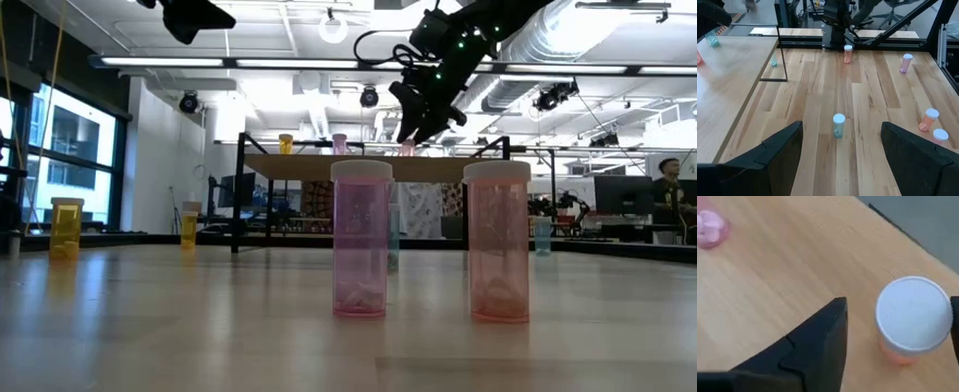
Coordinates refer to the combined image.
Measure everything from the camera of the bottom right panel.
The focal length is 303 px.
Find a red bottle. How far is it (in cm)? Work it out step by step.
Position in the image: (912, 318)
Opposite edges: (904, 276), (923, 353)
Apparent span = √((923 - 904)² + (353 - 276)²) = 79 px
Real span ≈ 2.6 cm
Distance = focal length × real span / apparent span = 303 × 2.6 / 79 = 10.0 cm
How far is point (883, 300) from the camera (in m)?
0.102
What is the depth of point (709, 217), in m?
0.167
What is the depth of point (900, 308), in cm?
10.0
